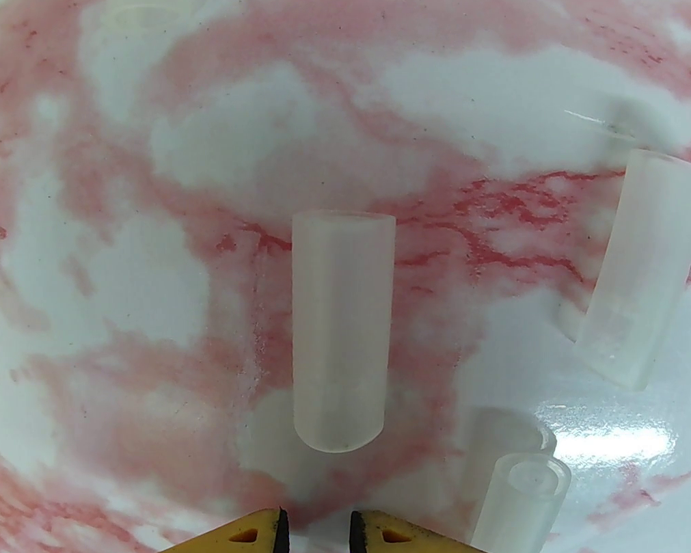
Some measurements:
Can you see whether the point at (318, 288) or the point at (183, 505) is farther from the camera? The point at (183, 505).
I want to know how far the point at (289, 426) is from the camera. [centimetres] 9 centimeters.
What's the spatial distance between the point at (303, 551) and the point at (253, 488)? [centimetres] 2 centimeters.
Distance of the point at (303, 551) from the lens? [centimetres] 9 centimeters.
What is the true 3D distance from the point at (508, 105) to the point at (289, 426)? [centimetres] 7 centimeters.
